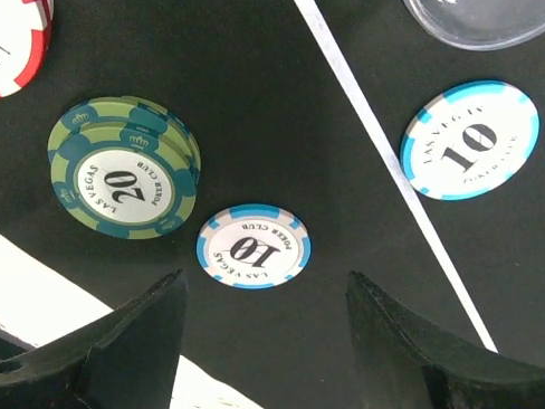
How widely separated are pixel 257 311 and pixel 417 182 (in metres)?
0.085

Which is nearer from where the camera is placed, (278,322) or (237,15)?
(237,15)

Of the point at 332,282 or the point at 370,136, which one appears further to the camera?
the point at 332,282

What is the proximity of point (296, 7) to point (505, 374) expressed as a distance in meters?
0.088

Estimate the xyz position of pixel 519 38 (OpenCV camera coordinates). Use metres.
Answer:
(0.062, -0.041, 0.109)

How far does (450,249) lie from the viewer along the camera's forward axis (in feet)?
0.529

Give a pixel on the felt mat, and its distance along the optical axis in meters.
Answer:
[290, 87], 0.118 meters

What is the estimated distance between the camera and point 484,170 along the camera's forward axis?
0.136 metres

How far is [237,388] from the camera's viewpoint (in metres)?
0.224

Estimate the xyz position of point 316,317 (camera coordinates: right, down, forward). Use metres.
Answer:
(0.019, 0.049, 0.186)

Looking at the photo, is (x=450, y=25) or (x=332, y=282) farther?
(x=332, y=282)

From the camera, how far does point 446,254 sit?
0.533 feet

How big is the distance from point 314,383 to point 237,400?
44mm

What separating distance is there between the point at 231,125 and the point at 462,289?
11.9cm

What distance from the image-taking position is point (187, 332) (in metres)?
0.189

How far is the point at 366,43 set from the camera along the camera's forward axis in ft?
0.365

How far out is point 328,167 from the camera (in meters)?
0.136

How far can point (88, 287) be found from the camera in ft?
0.551
